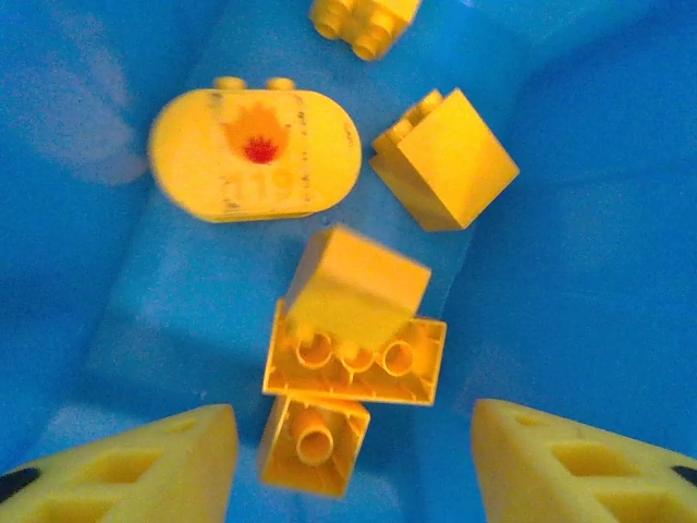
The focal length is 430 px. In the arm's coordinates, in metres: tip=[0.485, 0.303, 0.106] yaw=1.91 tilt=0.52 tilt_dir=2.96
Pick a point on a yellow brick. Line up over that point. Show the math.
Yellow brick: at (439, 158)
Spot straight below the gripper: (308, 366)
Offset right in the picture ≈ 0.044 m
Offset up in the picture ≈ 0.070 m
Picture right, in the arm's axes = (cos(yaw), sin(yaw)) = (cos(1.91), sin(1.91)) = (-0.333, 0.943)
Picture up, in the arm's axes = (-sin(yaw), cos(yaw)) = (-0.943, -0.333)
Move = offset right · picture right + offset up · picture up = 0.044 · (-0.333, 0.943) + 0.070 · (-0.943, -0.333) = (-0.081, 0.018) m
Target = tip + move = (0.485, 0.303) + (-0.081, 0.018) = (0.404, 0.321) m
Distance to move = √((-0.081)² + 0.018²) = 0.083 m
Lined up to begin with (within 0.02 m)? 0.083 ≥ 0.02, so no
